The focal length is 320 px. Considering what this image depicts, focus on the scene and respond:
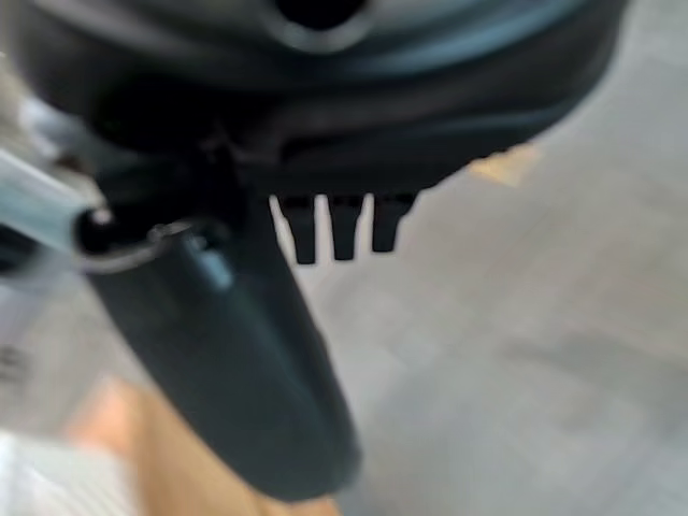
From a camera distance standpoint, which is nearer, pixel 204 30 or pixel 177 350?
pixel 204 30

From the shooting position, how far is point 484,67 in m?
0.05

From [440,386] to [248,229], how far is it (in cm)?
61.0

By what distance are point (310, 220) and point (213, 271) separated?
0.146ft

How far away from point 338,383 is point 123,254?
0.08 metres

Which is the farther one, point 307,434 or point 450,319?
point 450,319

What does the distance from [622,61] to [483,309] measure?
0.54 m

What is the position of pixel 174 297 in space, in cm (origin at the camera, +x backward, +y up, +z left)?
(-6.4, -0.6, 3.3)

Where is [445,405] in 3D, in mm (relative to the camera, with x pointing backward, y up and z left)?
(-581, -245, -183)

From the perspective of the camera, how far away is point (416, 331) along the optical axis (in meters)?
0.66

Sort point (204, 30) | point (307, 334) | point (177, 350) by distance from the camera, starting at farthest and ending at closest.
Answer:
1. point (307, 334)
2. point (177, 350)
3. point (204, 30)

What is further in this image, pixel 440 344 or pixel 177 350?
pixel 440 344

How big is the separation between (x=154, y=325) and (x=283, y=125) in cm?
4.7

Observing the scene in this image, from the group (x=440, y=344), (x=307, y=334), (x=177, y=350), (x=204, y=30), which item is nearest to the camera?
(x=204, y=30)

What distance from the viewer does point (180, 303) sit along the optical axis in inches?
2.54

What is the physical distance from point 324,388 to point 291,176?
0.07m

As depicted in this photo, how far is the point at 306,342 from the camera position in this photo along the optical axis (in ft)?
0.30

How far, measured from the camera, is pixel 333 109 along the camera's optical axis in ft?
0.16

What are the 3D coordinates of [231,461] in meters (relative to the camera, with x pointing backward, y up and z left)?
(-0.108, -0.064, 0.037)

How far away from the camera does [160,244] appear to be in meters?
0.06

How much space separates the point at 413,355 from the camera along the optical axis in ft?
2.12

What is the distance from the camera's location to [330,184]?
0.217 ft

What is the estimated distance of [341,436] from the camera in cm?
12.5
